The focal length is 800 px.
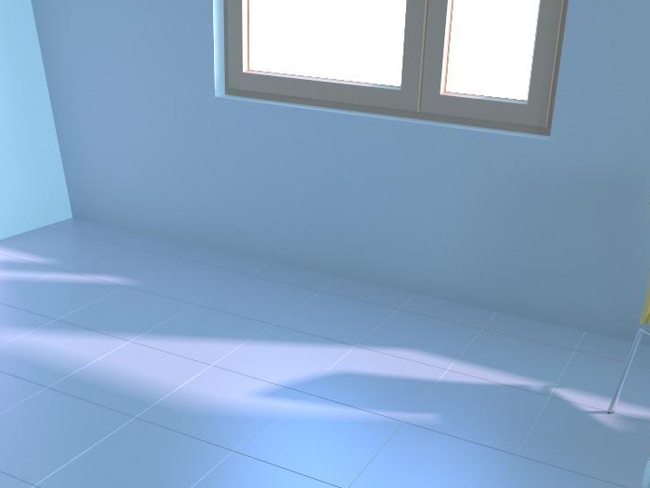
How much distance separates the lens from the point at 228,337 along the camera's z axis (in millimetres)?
2922

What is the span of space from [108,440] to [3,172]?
6.54 ft

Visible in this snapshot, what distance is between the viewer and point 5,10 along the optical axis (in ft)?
12.5

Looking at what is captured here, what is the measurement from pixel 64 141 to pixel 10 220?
19.5 inches

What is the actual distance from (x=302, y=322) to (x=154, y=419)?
0.83m

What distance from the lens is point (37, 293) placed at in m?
3.26

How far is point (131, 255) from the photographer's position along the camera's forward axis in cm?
371

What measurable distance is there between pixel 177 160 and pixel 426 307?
4.53 ft

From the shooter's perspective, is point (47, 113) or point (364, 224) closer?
point (364, 224)

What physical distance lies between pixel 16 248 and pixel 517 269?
2255mm

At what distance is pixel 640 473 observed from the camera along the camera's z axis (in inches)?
86.0

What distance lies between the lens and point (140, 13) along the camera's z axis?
3.65 metres

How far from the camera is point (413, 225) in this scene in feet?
10.8

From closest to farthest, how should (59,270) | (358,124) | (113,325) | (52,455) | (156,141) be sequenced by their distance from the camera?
(52,455) → (113,325) → (358,124) → (59,270) → (156,141)

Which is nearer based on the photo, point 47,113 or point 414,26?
point 414,26

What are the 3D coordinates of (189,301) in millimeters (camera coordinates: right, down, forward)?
(-540, 231, 3224)

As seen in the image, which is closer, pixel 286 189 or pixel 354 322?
pixel 354 322

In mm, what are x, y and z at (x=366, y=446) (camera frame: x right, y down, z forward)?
(120, 581, 2278)

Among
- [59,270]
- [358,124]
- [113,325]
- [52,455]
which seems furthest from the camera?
[59,270]

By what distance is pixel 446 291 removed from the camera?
330 centimetres

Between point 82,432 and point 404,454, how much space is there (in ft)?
3.04

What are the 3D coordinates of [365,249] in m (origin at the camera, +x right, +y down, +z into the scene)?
(0.17, 0.03, 3.43)

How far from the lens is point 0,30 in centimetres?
378
